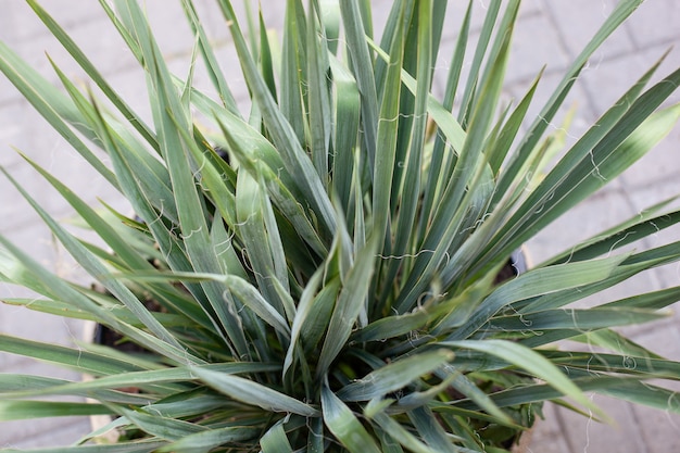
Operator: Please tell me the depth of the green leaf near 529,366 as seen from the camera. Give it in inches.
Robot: 43.3 inches.
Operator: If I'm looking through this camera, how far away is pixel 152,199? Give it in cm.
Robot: 136.3 centimetres.
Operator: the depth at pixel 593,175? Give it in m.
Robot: 1.351 metres.
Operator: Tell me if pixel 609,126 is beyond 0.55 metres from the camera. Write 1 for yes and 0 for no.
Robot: 1
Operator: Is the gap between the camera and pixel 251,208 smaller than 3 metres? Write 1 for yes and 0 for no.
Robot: 1
